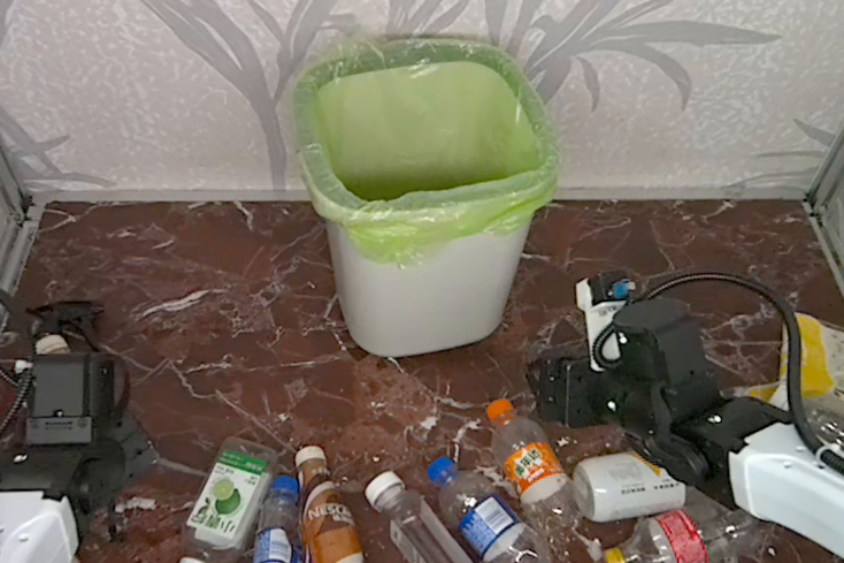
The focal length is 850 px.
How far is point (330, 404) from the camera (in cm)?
101.9
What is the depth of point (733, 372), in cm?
105.7
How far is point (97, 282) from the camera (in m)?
1.15
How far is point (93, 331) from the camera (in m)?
1.08
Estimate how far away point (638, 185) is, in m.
1.28
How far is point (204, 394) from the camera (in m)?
1.03
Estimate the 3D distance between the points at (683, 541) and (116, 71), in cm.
89.0
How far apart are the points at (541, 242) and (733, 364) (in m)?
0.30
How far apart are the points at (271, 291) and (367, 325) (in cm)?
17.7
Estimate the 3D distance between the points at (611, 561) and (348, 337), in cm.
39.8
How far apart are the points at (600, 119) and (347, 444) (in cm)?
58.0
